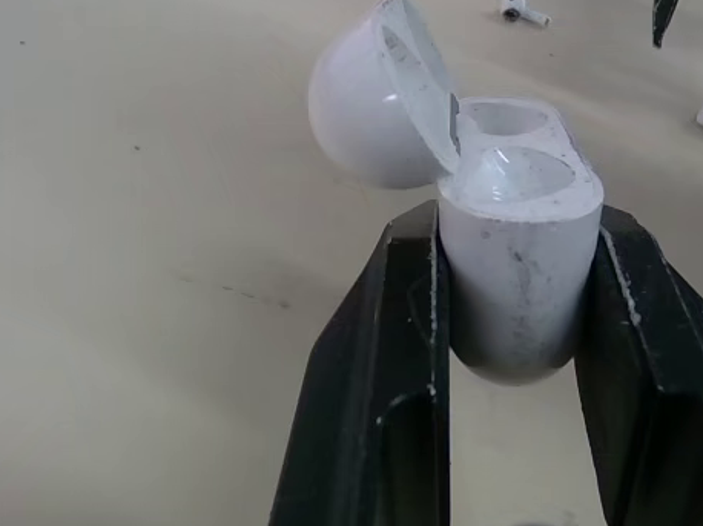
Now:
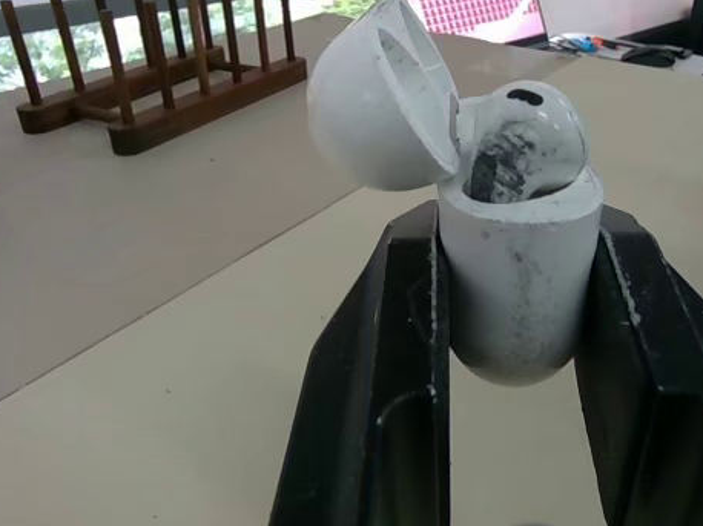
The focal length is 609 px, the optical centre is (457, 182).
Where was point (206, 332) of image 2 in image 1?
out of view
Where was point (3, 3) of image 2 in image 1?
out of view
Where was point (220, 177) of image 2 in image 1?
out of view
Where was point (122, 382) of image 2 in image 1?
out of view
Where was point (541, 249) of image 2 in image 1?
moved
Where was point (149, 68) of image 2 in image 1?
out of view
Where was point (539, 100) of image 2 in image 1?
moved
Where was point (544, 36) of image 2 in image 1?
out of view
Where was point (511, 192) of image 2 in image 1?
moved
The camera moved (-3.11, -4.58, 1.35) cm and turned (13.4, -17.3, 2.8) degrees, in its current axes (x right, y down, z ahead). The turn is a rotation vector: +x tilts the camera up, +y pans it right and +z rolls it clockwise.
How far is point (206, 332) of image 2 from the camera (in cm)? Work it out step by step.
Same point in image 1: out of view, so can't triangulate
Depth by eye ≈ 24.5 cm
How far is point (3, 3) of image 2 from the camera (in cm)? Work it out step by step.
Same point in image 1: out of view, so can't triangulate
Depth by eye ≈ 40.0 cm
